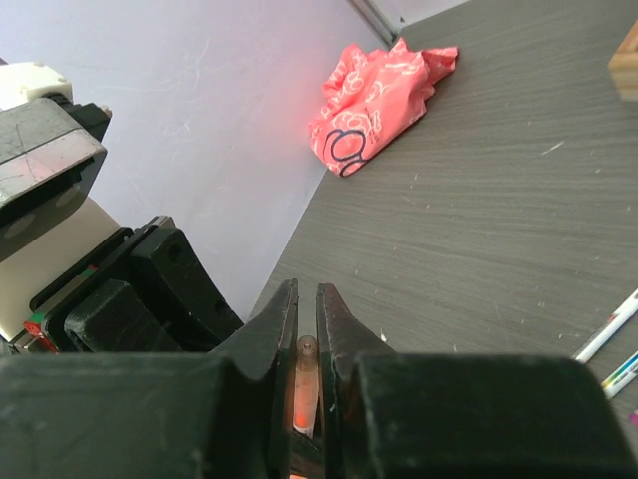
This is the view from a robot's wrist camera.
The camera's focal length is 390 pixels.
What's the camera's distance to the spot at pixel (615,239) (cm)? about 34.6 cm
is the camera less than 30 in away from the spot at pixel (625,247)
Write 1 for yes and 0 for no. 1
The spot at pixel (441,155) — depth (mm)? about 560 mm
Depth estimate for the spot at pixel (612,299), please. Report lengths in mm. about 326 mm
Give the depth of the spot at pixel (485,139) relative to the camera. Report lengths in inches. about 20.1 in
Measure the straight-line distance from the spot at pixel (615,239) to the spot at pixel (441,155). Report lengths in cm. about 26.2 cm
